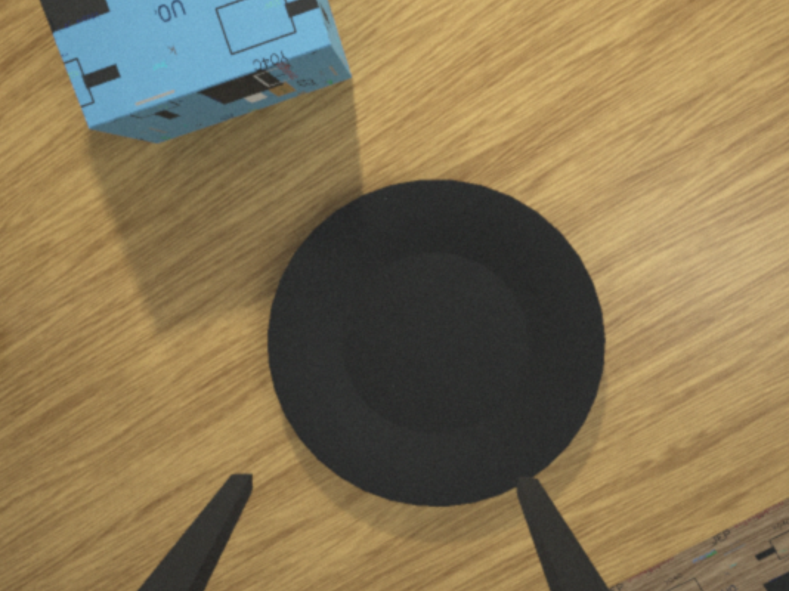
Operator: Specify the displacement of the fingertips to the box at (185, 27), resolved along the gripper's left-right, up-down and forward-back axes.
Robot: left 4.7 inches / up 6.9 inches / forward 7.3 inches
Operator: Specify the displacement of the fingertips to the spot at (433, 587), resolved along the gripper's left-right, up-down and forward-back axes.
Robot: right 1.1 inches / down 9.6 inches / forward 9.6 inches
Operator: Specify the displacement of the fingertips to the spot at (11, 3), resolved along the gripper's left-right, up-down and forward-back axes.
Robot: left 10.9 inches / up 8.4 inches / forward 10.9 inches
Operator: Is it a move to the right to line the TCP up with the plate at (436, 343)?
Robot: yes
